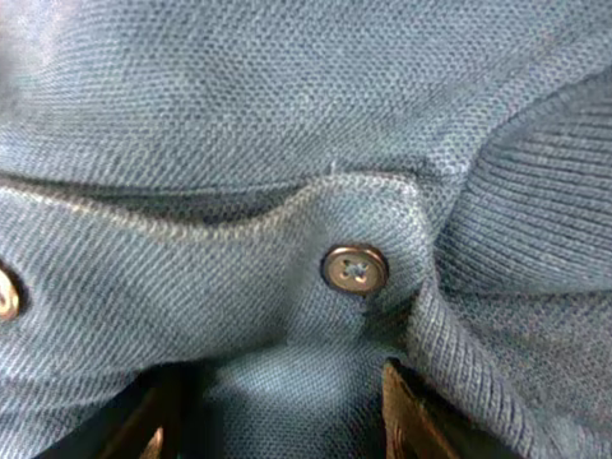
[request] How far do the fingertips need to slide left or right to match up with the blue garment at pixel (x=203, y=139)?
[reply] Left by 1.4 centimetres.
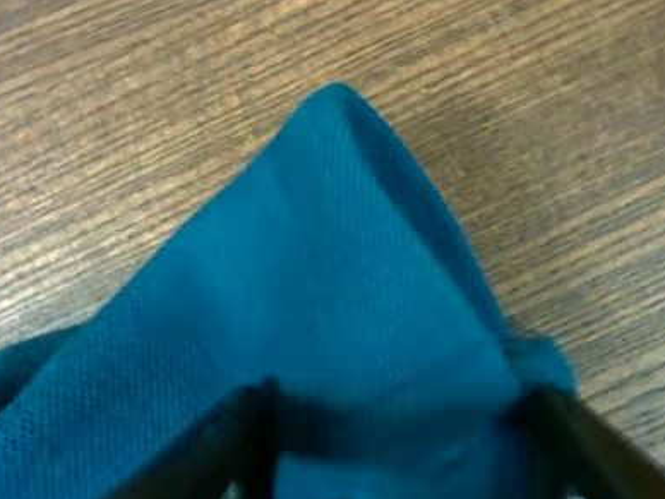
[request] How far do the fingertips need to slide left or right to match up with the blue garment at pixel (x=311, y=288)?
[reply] Left by 1.8 centimetres.
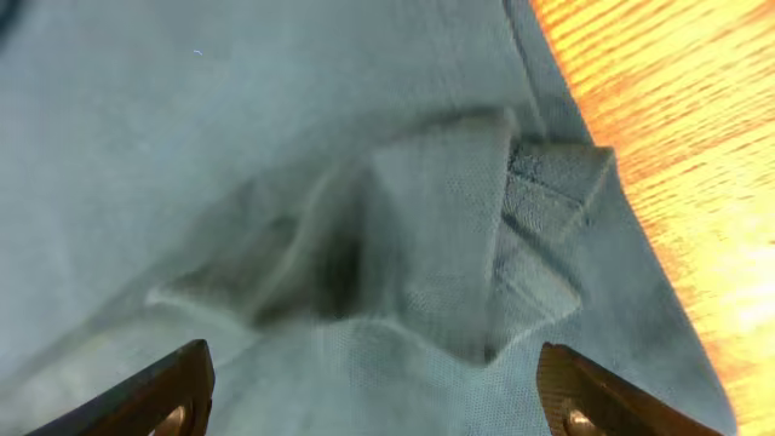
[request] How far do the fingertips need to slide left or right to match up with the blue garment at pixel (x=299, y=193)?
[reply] Left by 3.1 centimetres.
